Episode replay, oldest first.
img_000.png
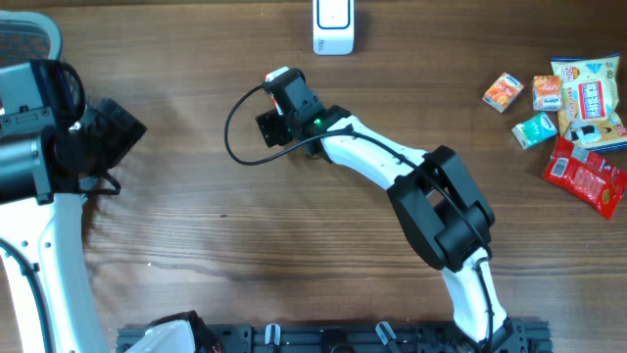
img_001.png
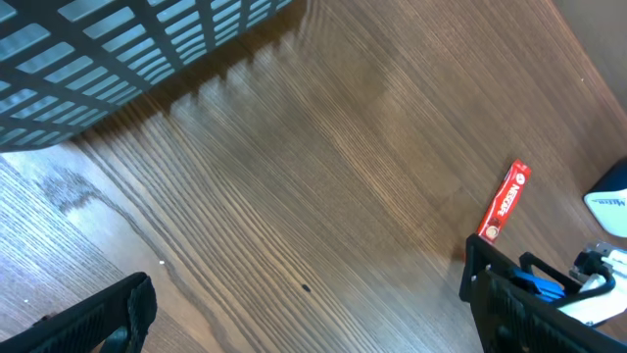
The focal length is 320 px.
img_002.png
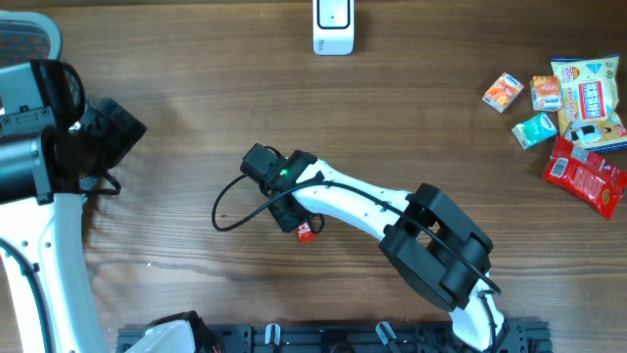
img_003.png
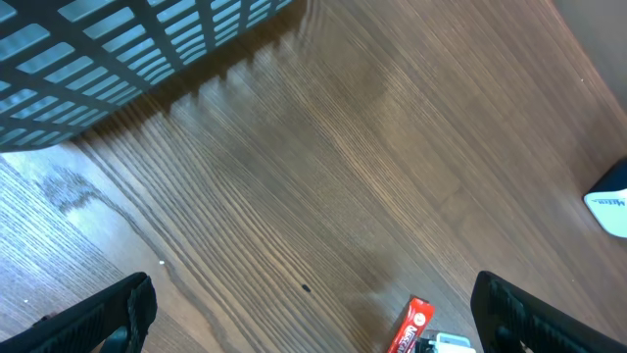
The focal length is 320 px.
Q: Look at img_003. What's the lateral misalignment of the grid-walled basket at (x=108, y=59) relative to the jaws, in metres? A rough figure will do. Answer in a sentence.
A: To line the gripper up with the grid-walled basket at (x=108, y=59), it needs to move 0.13 m to the left.
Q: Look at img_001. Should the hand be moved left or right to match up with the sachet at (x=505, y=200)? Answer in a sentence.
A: Horizontally, the sachet at (x=505, y=200) is offset from the gripper to the right.
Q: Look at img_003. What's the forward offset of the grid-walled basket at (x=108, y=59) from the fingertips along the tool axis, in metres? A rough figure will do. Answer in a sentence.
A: For the fingertips to be even with the grid-walled basket at (x=108, y=59), the arm must advance 0.14 m.
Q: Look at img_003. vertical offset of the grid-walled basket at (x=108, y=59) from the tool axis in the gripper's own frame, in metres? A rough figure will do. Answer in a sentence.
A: In the wrist camera image, the vertical offset of the grid-walled basket at (x=108, y=59) from the gripper's pointing line is 0.05 m up.
